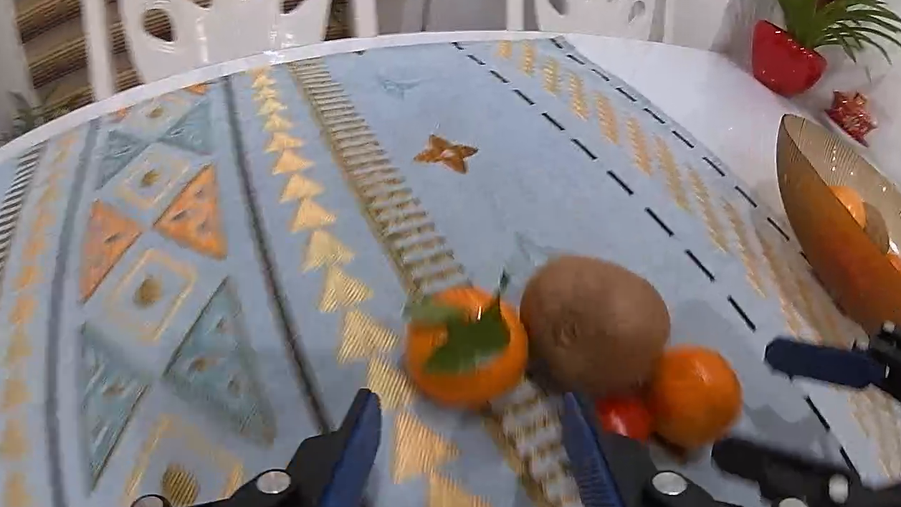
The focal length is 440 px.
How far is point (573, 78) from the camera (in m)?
0.396
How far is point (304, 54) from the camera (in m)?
0.355
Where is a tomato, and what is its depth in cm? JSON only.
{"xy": [626, 414], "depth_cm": 15.4}
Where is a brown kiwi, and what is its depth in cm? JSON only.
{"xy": [598, 323], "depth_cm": 15.2}
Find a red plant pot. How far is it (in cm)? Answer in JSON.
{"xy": [785, 67], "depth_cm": 55.6}
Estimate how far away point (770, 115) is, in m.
0.506
